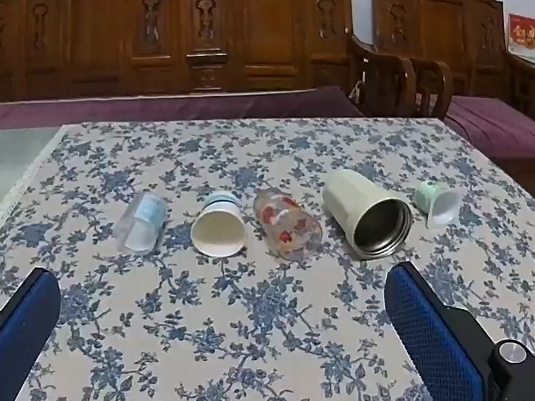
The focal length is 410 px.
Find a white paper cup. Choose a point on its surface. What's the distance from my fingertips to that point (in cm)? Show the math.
Where the fingertips would meet: pixel (223, 260), depth: about 13.1 cm
White paper cup: pixel (218, 231), depth: about 51.7 cm
Forward = object depth - fingertip depth = 51.7 - 13.1 = 38.6 cm
Right of the fingertips: about -0.6 cm
Down from the fingertips: about 6.5 cm
Distance = sqrt(forward^2 + right^2 + down^2) = sqrt(38.6^2 + (-0.6)^2 + 6.5^2) = 39.1 cm
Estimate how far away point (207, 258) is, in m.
0.524
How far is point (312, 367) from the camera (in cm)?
36.0
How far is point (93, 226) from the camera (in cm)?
58.7
